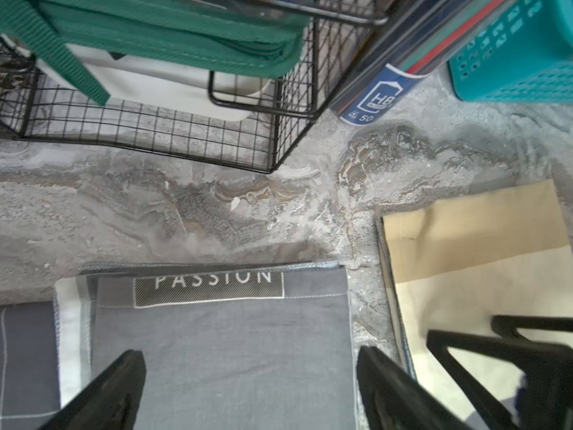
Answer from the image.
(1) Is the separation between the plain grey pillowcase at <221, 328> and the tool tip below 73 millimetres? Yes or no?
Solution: no
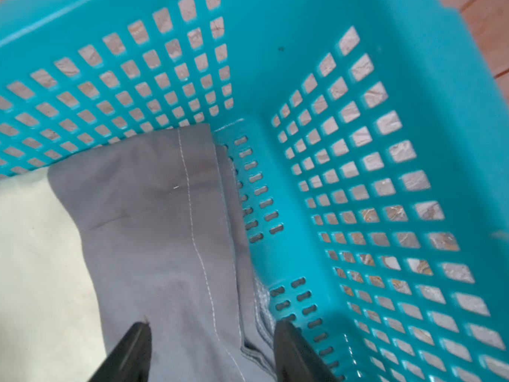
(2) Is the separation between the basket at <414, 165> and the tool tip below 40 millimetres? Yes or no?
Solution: no
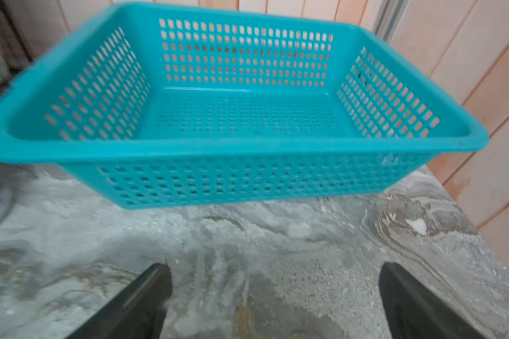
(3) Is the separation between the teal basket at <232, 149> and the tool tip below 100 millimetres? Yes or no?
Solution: yes
